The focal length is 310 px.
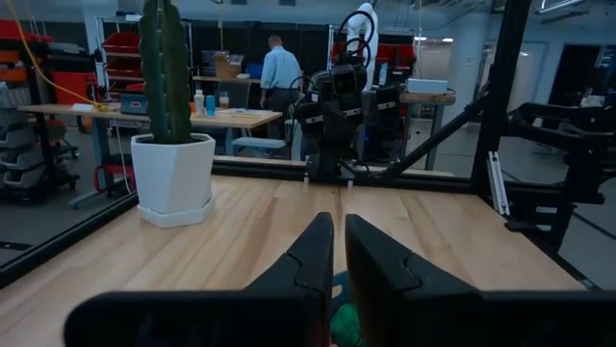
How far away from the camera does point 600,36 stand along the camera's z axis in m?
4.534

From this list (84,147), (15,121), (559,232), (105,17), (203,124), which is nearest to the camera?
(559,232)

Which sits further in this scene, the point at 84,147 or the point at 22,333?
the point at 84,147

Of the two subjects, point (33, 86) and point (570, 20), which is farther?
point (570, 20)

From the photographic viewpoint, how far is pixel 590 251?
2.262 metres

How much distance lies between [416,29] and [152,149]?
4939 millimetres

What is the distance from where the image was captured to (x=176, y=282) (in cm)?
38.8

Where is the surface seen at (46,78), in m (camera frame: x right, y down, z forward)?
(-2.063, -0.765, 2.411)

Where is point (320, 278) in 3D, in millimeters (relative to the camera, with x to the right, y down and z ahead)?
(2, 21, 63)

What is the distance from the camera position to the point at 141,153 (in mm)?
487

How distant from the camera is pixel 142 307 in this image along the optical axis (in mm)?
35

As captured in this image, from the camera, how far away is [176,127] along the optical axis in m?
0.512

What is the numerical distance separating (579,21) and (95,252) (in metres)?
6.405

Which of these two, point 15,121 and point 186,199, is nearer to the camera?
point 186,199

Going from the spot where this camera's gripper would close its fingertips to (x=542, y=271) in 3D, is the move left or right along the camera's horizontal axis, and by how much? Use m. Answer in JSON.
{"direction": "right", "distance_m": 0.331}

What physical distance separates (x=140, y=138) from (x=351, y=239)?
0.529 meters

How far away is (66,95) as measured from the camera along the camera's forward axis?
252.3cm

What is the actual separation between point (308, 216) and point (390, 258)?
0.526 m

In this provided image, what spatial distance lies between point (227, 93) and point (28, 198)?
1.908 m

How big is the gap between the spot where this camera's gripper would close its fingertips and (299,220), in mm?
469

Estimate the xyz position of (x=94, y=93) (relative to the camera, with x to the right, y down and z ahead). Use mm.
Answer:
(-1749, -669, 2503)

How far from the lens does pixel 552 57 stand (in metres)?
4.698

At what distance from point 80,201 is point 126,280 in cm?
284.8

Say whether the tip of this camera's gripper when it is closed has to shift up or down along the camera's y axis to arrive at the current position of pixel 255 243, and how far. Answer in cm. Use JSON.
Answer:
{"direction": "down", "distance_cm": 8.6}

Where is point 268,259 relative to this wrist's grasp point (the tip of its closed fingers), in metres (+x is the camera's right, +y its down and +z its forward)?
(-0.071, 0.100, 0.337)

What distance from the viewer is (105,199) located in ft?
9.051

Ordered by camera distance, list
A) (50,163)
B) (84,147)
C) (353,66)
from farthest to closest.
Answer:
1. (84,147)
2. (50,163)
3. (353,66)
